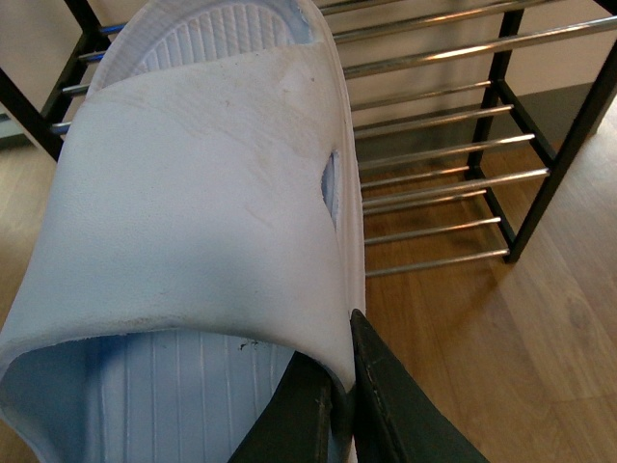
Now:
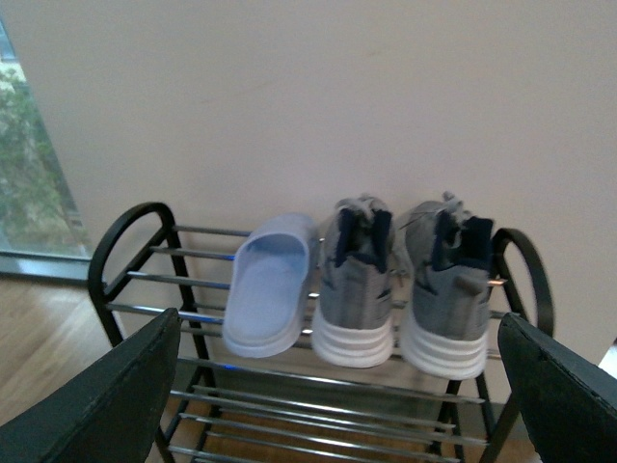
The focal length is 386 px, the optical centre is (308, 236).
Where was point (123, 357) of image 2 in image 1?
on the gripper
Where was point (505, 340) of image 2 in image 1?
on the gripper
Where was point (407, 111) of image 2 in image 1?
out of view
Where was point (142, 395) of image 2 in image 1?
on the gripper
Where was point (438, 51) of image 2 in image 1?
out of view
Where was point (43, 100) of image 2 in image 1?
out of view
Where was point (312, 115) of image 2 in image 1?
out of view
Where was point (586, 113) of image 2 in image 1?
out of view
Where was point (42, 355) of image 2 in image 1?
out of view
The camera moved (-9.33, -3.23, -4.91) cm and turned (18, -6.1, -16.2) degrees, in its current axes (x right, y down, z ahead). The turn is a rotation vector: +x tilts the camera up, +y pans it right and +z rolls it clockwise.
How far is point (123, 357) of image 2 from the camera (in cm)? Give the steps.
Same point in image 1: it moves with the camera, so can't triangulate
Depth ≈ 7.8 cm
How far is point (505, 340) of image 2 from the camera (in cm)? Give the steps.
Same point in image 1: it moves with the camera, so can't triangulate
Depth ≈ 9.7 cm
